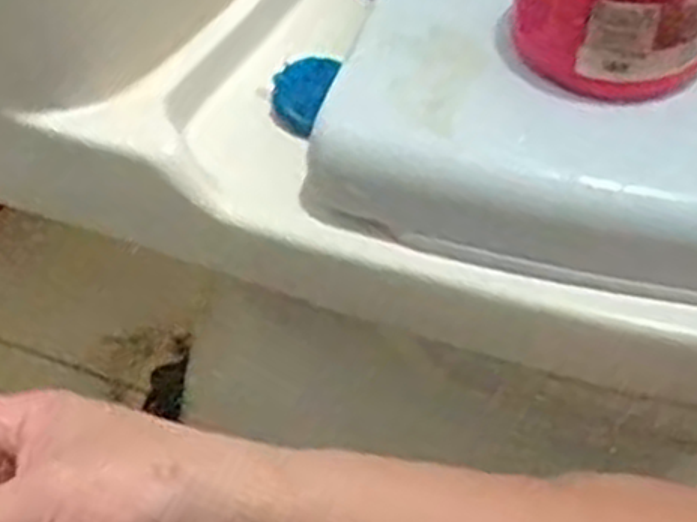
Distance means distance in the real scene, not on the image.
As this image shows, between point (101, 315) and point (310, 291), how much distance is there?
531 mm

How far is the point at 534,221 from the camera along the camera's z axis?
1.856 ft

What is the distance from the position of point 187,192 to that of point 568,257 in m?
0.199

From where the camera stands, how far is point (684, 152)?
23.71 inches

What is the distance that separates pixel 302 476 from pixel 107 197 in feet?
1.047

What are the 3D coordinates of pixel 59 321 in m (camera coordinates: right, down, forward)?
(-0.269, 0.056, 1.090)

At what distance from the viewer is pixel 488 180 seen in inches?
22.53

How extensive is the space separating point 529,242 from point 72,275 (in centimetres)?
62.2

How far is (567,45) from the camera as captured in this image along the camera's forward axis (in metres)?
0.560

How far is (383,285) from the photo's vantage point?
0.593 m

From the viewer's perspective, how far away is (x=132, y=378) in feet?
3.467

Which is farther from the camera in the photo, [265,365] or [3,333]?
[3,333]

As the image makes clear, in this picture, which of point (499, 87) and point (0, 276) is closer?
point (499, 87)

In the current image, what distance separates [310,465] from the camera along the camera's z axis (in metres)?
0.362

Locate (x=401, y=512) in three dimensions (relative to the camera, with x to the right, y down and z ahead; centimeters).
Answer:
(1.6, 7.6, 35.8)

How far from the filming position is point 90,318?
1098 mm

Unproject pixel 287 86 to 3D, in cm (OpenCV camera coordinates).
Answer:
(-3.4, -9.8, 65.4)

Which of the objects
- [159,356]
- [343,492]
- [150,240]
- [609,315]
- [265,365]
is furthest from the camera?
[159,356]

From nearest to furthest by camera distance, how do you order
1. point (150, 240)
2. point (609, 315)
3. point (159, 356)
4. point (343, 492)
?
1. point (343, 492)
2. point (609, 315)
3. point (150, 240)
4. point (159, 356)

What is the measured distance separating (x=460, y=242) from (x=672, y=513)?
0.232 m

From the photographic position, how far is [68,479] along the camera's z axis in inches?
13.43

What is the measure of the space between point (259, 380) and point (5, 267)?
287 mm
